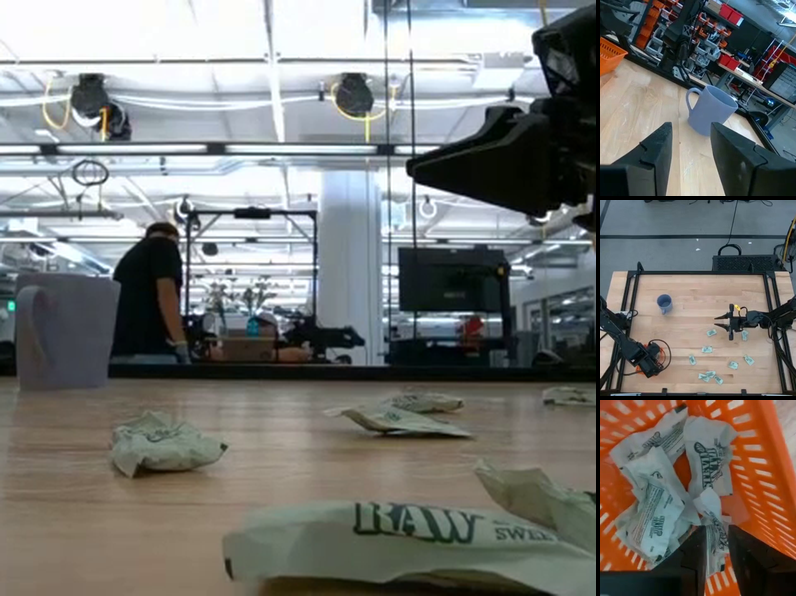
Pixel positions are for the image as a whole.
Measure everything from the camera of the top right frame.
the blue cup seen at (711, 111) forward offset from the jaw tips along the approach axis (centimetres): 25.6
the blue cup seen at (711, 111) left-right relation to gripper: right
